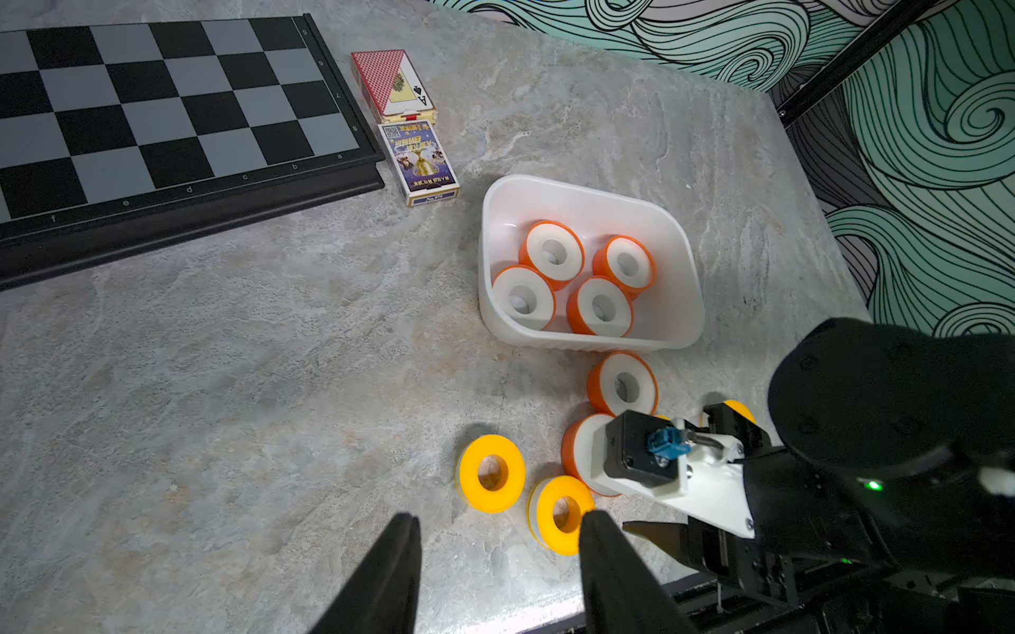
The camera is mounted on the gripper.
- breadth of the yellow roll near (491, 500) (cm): 6.0
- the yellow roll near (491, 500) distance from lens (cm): 30.1
